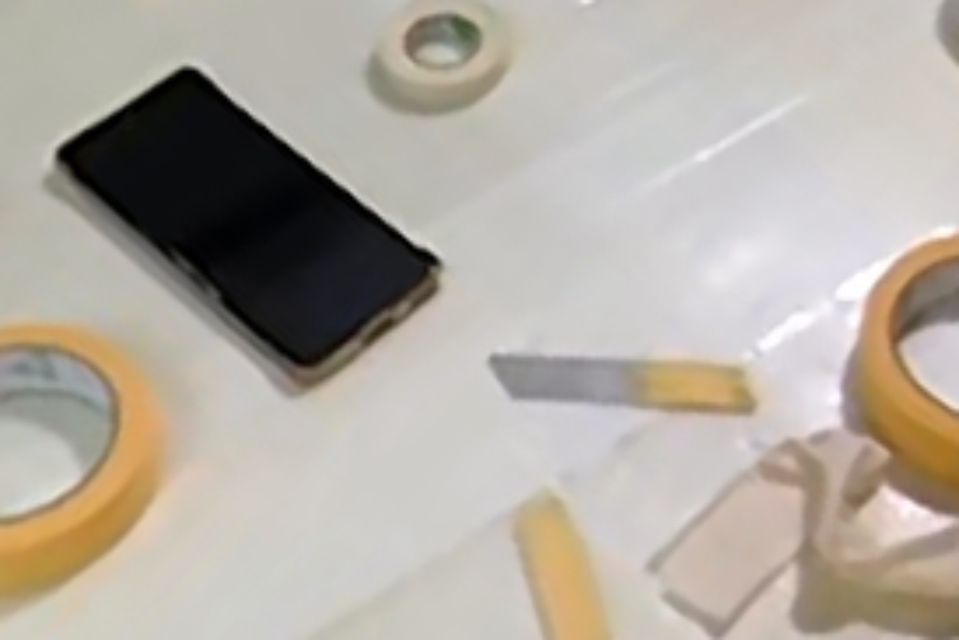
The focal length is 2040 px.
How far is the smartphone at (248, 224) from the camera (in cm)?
82.3
